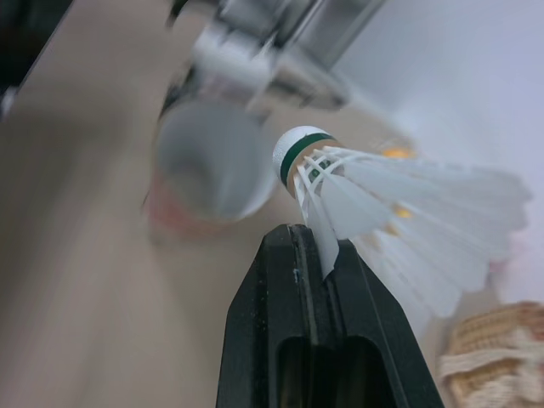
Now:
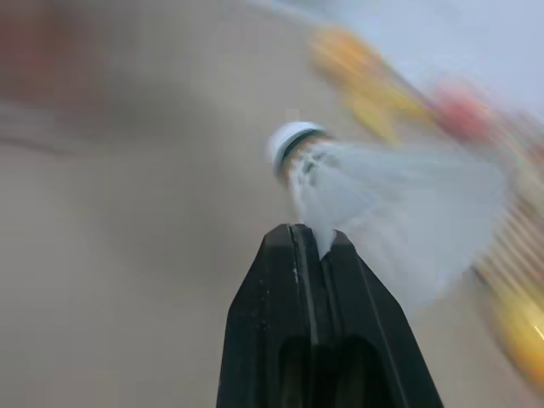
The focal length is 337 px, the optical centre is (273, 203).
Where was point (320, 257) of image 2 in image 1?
on the gripper
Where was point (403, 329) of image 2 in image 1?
on the gripper
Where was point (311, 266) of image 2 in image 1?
on the gripper
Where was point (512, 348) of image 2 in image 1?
out of view
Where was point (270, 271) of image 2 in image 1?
on the gripper
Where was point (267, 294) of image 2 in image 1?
on the gripper
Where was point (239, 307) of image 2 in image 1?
on the gripper
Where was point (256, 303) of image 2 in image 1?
on the gripper
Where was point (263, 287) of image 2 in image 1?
on the gripper
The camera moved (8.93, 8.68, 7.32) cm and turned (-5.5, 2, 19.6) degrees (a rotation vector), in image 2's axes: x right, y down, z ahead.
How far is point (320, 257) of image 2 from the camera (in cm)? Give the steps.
Match in image 1: it moves with the camera, so can't triangulate
Estimated depth ≈ 7.2 cm
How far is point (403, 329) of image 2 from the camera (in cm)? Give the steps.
Match in image 1: it moves with the camera, so can't triangulate
Estimated depth ≈ 6.0 cm
